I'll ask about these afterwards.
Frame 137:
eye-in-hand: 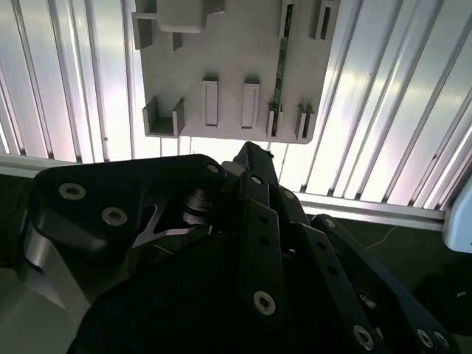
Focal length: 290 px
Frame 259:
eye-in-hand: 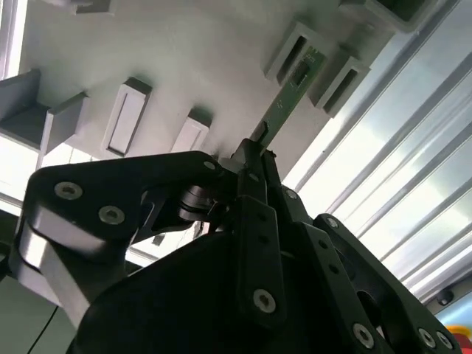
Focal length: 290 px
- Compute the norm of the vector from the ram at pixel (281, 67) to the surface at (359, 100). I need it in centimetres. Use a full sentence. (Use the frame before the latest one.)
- The distance from the ram at pixel (281, 67) to the surface at (359, 100) is 10.5 centimeters.
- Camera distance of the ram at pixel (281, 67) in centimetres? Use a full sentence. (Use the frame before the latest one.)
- From where the picture was taken, the ram at pixel (281, 67) is about 31.8 centimeters away.
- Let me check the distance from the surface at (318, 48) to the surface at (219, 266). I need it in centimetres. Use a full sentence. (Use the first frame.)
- The vector from the surface at (318, 48) to the surface at (219, 266) has a length of 29.6 centimeters.
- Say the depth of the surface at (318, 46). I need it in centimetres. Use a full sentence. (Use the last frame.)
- The distance between the lens and the surface at (318, 46) is 18.3 centimeters.
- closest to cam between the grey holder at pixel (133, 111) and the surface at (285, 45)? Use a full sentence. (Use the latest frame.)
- Comparing how far the grey holder at pixel (133, 111) and the surface at (285, 45) are from the camera, the nearer is the surface at (285, 45).
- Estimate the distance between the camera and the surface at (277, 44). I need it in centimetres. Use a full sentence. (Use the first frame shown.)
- Seen from the camera, the surface at (277, 44) lies at a depth of 31.0 centimeters.
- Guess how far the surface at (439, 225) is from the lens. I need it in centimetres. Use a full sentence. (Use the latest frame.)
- The estimated depth of the surface at (439, 225) from the camera is 26.1 centimeters.
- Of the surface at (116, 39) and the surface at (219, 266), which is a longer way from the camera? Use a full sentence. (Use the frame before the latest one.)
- Of the surface at (116, 39) and the surface at (219, 266), the one with the larger depth is the surface at (116, 39).
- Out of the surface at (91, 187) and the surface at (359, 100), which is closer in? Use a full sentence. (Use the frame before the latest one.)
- Of the surface at (91, 187) and the surface at (359, 100), nearest the camera position is the surface at (91, 187).
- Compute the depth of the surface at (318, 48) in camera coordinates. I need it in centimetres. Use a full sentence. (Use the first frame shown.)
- The surface at (318, 48) lies at roughly 31.0 centimeters from the camera.
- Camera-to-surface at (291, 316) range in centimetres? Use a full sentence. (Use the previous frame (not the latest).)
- From the lens, the surface at (291, 316) is about 6.9 centimeters away.
